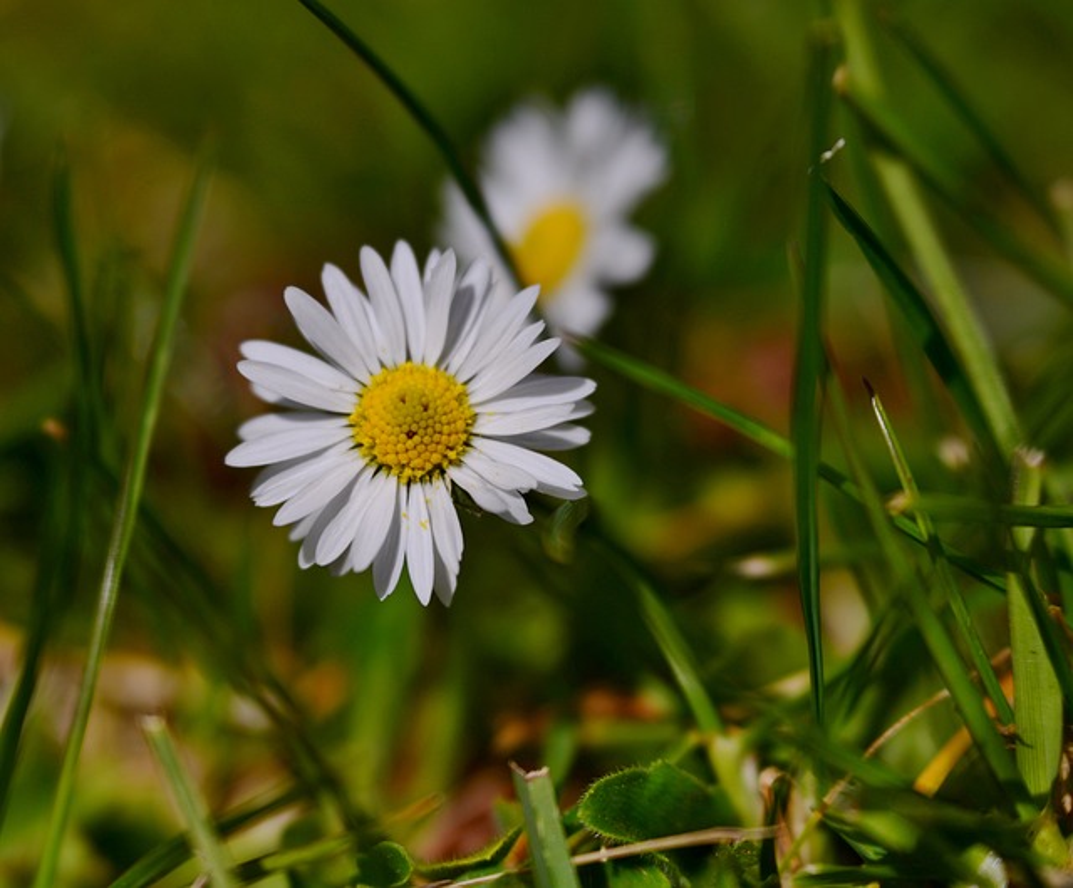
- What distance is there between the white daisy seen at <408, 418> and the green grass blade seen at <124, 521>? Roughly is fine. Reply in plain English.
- The actual distance between the white daisy seen at <408, 418> and the green grass blade seen at <124, 521> is close to 21 mm.
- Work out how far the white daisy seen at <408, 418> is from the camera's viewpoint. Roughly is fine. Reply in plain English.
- The camera depth at the white daisy seen at <408, 418> is 99 mm.
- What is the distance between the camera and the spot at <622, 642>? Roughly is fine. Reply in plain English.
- From the lens, the spot at <622, 642> is about 119 mm away.
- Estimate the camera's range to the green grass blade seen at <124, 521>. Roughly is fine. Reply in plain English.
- The camera depth at the green grass blade seen at <124, 521> is 106 mm.
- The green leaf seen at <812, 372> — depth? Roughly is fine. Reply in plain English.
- The green leaf seen at <812, 372> appears at a camera distance of 99 mm.
